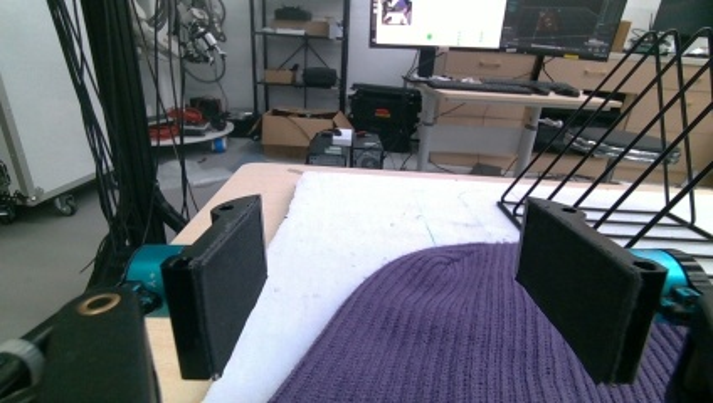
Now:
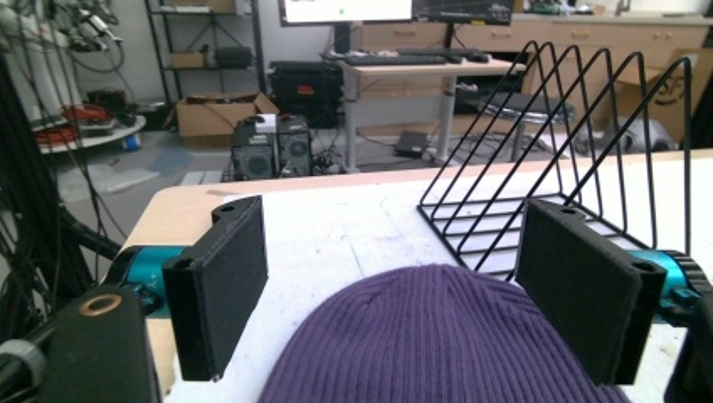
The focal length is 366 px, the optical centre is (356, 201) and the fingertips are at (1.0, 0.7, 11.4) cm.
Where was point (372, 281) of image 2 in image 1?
[449, 248]
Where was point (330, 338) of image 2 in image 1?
[403, 288]
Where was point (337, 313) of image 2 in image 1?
[412, 267]
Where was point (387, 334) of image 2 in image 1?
[465, 292]
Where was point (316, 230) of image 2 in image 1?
[392, 208]
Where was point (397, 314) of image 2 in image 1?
[477, 278]
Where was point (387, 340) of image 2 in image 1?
[465, 296]
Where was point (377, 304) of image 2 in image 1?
[455, 268]
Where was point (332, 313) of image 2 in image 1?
[406, 267]
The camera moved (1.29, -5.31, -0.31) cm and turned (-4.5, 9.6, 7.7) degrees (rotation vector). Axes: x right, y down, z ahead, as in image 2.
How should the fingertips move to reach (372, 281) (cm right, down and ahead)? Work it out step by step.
Same point in image 1: (449, 248)
Lens distortion: small
With the camera's turn undone = (449, 248) rotated by (4.5, -9.6, -7.7) degrees = (389, 210)
Disparity in y = 210 - 281 = -71 px
Pixels from centre = 210 - 201 = 9 px
Depth = (focal length * move down - pixels from centre * move ahead) / disparity = (366 * (-5.31) - 9 * (-0.31)) / (-71) = (-1943.46 - (-2.79)) / (-71) = -1940.67 / (-71) = 27.3 cm
Right of the camera = (x - centre x) * depth / focal length = (372 - 356) * 27.3 / 366 = 1.2 cm
Down from the camera = (y - centre y) * depth / focal length = (281 - 201) * 27.3 / 366 = 6.0 cm
Offset = (right, down, depth) - fingertips = (1.2, 6.0, 27.3) - (1.0, 0.7, 11.4) = (0.2, 5.3, 15.9) cm
Between the fingers? no
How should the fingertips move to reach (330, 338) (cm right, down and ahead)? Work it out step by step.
Same point in image 1: (403, 288)
Lens distortion: small
With the camera's turn undone = (403, 288) rotated by (4.5, -9.6, -7.7) degrees = (350, 255)
Disparity in y = 255 - 338 = -83 px
Pixels from centre = 255 - 201 = 54 px
Depth = (focal length * move down - pixels from centre * move ahead) / disparity = (366 * (-5.31) - 54 * (-0.31)) / (-83) = (-1943.46 - (-16.74)) / (-83) = -1926.72 / (-83) = 23.2 cm
Right of the camera = (x - centre x) * depth / focal length = (330 - 356) * 23.2 / 366 = -1.6 cm
Down from the camera = (y - centre y) * depth / focal length = (338 - 201) * 23.2 / 366 = 8.7 cm
Offset = (right, down, depth) - fingertips = (-1.6, 8.7, 23.2) - (1.0, 0.7, 11.4) = (-2.6, 8.0, 11.8) cm
Between the fingers? no
